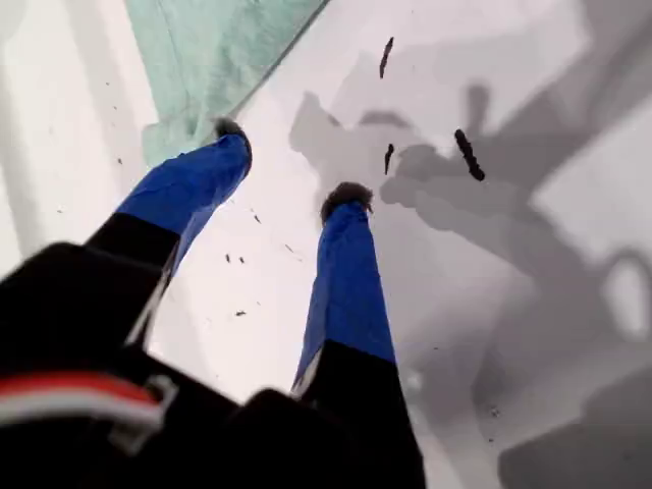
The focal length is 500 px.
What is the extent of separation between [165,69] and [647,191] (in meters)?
0.195

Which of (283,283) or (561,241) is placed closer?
(561,241)

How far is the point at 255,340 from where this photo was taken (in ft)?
0.797

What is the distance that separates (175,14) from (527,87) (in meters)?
0.151

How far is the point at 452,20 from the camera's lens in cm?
14.9

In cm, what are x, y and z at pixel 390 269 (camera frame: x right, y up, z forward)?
(2.5, -0.9, 18.4)

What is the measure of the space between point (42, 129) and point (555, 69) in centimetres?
29.3

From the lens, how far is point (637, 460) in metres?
0.151

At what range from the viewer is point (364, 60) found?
16.9 cm

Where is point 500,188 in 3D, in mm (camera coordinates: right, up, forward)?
(54, 17, 152)

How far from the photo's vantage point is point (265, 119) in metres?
0.201

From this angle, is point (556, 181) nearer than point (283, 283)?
Yes

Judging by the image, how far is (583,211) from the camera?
14.0 cm

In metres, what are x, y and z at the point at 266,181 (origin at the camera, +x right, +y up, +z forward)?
(-0.024, 0.026, 0.209)

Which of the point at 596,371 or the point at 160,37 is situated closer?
the point at 596,371

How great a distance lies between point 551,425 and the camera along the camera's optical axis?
0.163m

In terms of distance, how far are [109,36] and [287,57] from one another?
0.114 meters

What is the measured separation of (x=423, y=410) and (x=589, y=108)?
120 mm

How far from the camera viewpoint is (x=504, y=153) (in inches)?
5.86

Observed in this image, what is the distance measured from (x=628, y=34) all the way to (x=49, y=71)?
0.288 metres

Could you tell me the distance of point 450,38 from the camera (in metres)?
0.150
